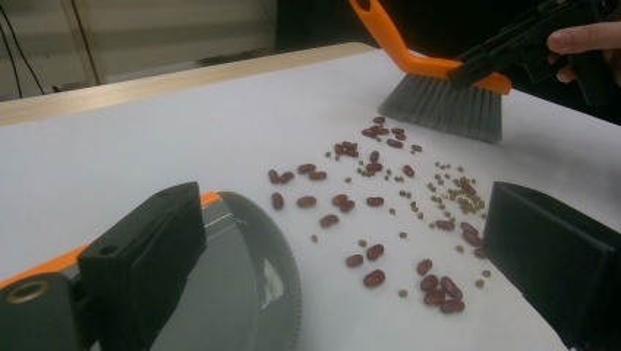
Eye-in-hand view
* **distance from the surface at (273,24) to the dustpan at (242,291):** 171.1 cm
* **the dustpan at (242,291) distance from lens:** 18.8 cm
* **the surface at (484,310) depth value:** 19.9 cm
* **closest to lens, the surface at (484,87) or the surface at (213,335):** the surface at (213,335)
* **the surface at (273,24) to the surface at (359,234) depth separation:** 142.0 cm
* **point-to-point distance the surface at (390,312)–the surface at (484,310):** 6.2 cm
